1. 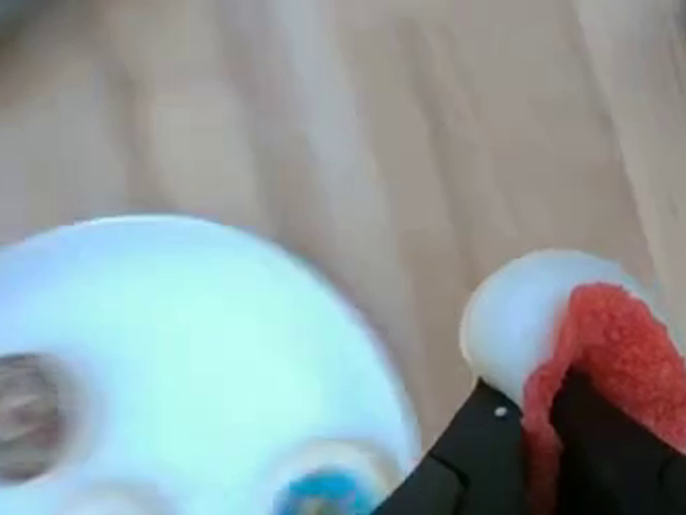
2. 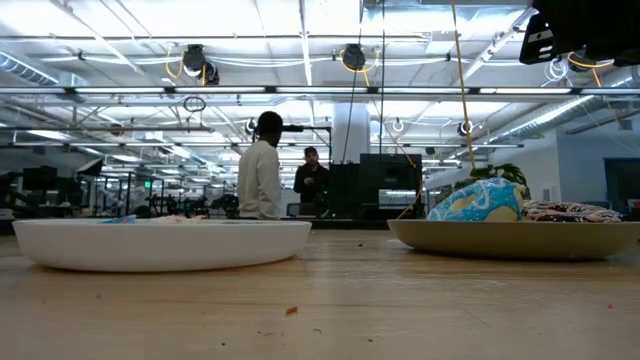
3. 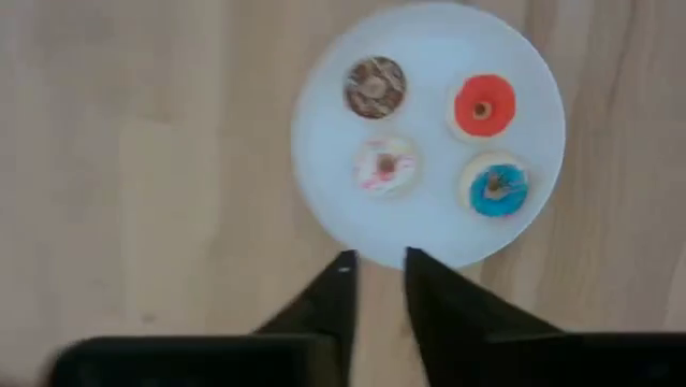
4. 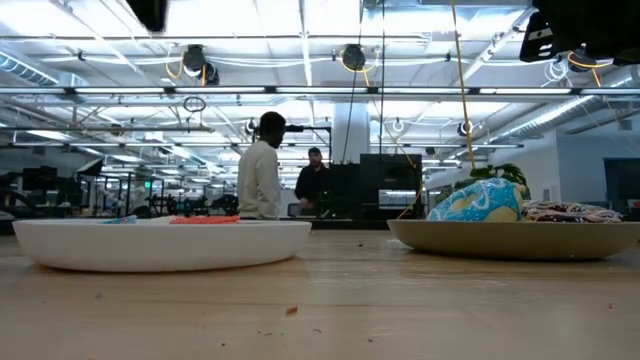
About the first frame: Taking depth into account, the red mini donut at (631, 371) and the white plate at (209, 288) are 0.174 m apart.
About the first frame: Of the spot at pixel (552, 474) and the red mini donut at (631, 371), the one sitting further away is the red mini donut at (631, 371).
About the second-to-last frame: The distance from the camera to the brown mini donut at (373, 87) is 0.260 m.
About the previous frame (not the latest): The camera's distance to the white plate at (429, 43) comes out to 0.248 m.
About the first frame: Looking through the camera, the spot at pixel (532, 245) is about 0.248 m away.
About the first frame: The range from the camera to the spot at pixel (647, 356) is 0.108 m.
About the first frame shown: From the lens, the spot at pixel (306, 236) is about 0.259 m away.
